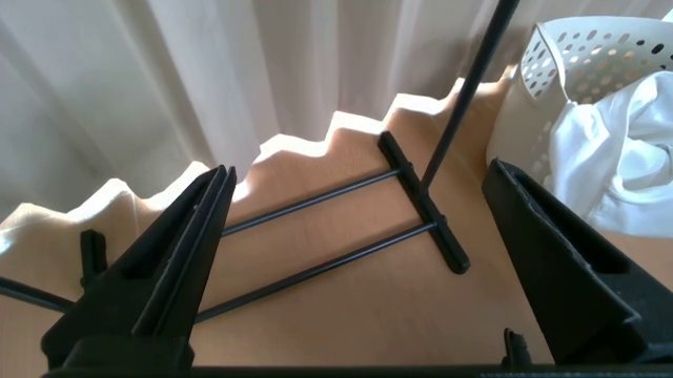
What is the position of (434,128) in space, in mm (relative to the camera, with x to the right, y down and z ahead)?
(291, -167, 989)

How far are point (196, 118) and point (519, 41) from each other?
0.838 m

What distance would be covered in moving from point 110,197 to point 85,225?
8.3 cm

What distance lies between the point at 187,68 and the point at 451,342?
0.700 m

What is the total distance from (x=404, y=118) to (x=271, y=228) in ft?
1.635

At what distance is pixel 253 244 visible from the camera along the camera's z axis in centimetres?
80.3

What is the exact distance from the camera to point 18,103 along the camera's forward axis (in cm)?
58.2

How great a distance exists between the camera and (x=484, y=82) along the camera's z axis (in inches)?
40.45

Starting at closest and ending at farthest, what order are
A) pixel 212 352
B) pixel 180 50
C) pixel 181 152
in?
pixel 180 50 → pixel 212 352 → pixel 181 152

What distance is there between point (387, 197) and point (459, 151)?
0.833 feet

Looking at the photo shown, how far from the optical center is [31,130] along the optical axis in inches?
24.74

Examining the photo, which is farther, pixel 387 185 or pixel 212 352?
pixel 387 185

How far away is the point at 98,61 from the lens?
1.791ft

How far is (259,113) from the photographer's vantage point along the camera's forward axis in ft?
2.621

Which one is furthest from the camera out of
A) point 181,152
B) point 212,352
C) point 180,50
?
point 181,152

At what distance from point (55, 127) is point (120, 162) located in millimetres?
121

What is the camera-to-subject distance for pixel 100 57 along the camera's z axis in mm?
545

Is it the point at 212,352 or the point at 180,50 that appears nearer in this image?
the point at 180,50

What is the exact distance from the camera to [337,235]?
2.672 feet

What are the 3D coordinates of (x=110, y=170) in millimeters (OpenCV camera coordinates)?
(-473, -35, 738)

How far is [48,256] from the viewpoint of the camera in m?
0.786

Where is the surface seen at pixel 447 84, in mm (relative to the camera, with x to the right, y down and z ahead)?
(317, -284, 957)
